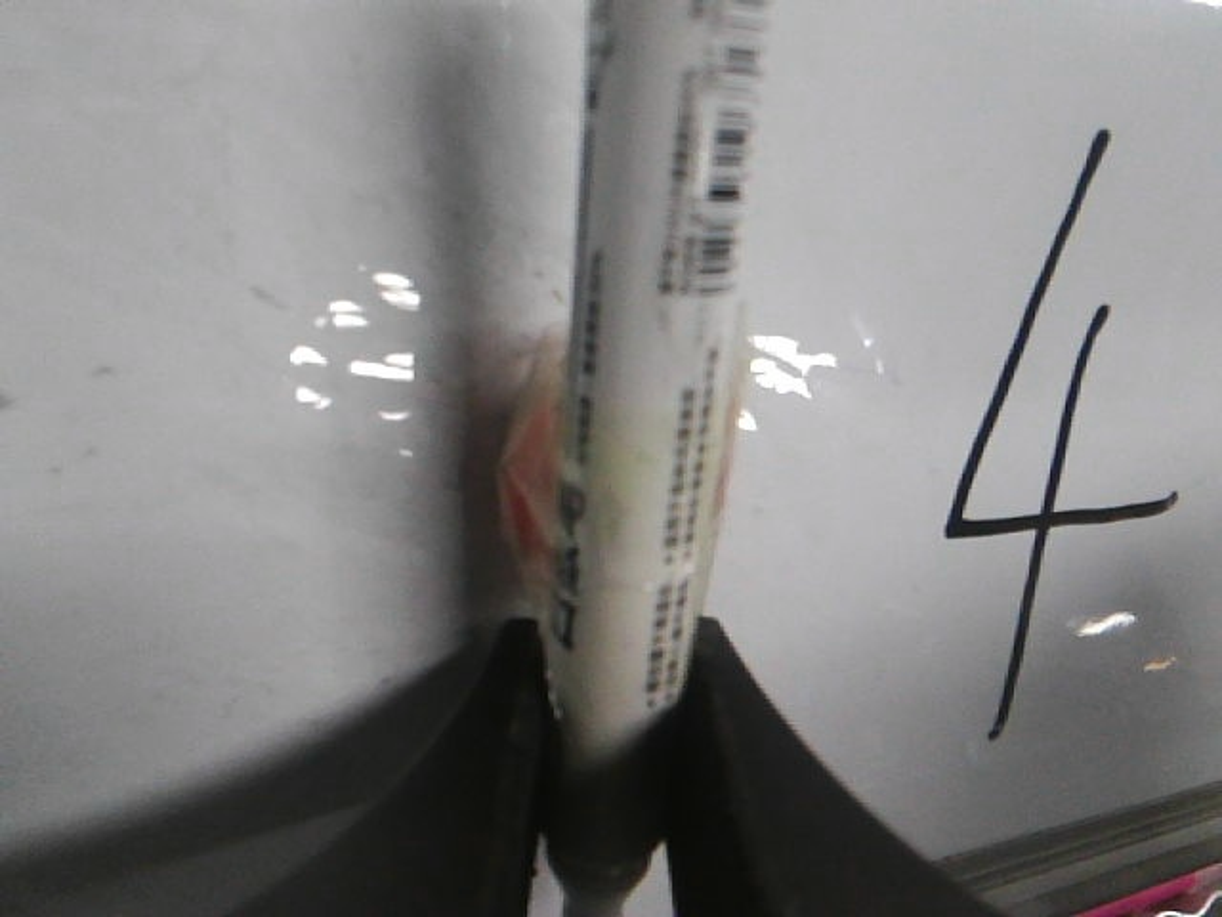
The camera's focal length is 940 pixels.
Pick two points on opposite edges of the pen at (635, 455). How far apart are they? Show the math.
Actual size ≈ 1.5 cm
Edges: (562, 450), (726, 463)
Size in the image = √((726 - 562)² + (463 - 450)²) = 165 px
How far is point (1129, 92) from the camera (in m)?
0.150
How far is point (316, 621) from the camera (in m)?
0.111
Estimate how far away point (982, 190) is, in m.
0.142
